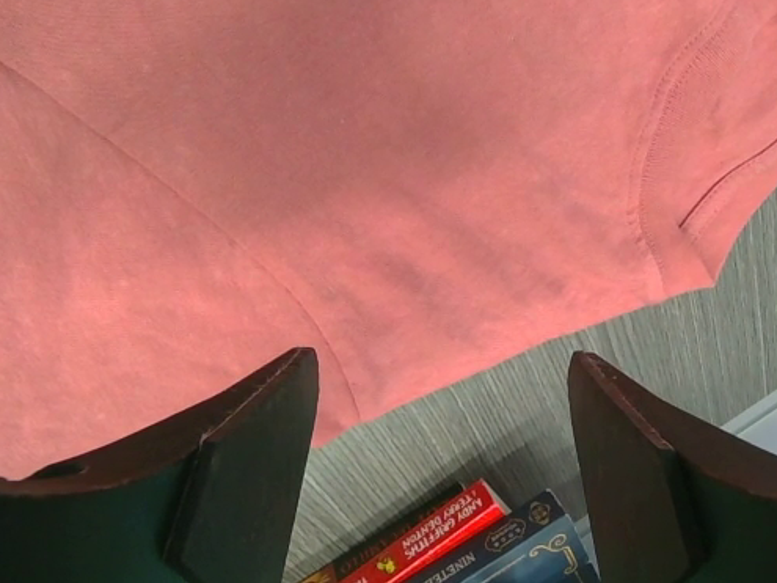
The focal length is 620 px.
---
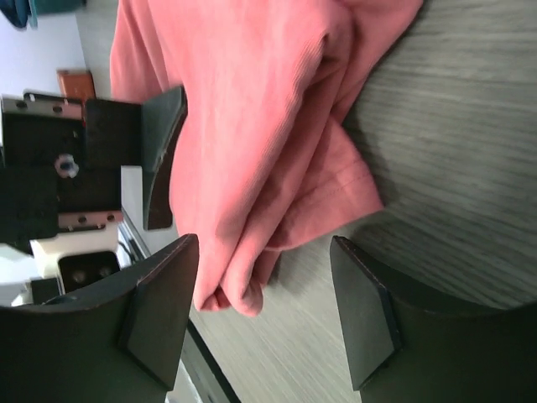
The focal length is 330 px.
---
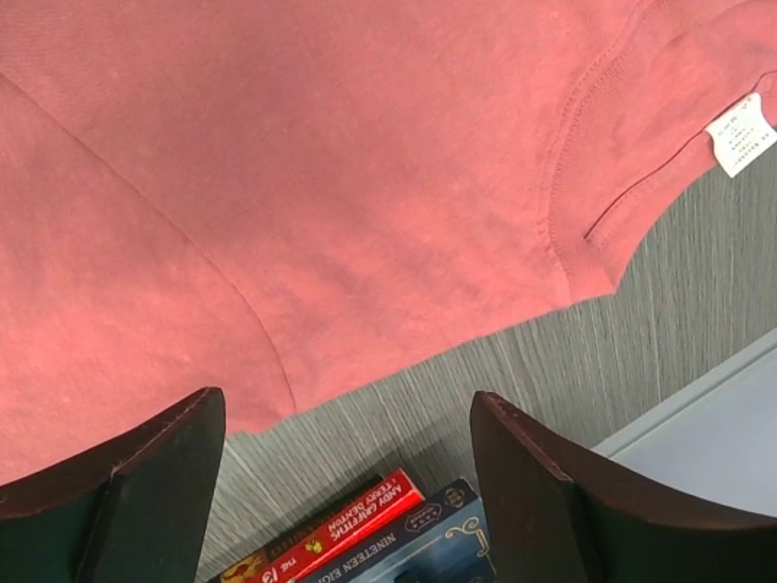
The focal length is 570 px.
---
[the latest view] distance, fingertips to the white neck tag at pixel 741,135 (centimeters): 23.1
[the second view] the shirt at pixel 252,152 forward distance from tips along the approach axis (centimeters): 1.7
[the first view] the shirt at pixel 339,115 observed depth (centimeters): 18.3
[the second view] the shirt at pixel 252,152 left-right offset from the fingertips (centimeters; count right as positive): -0.4
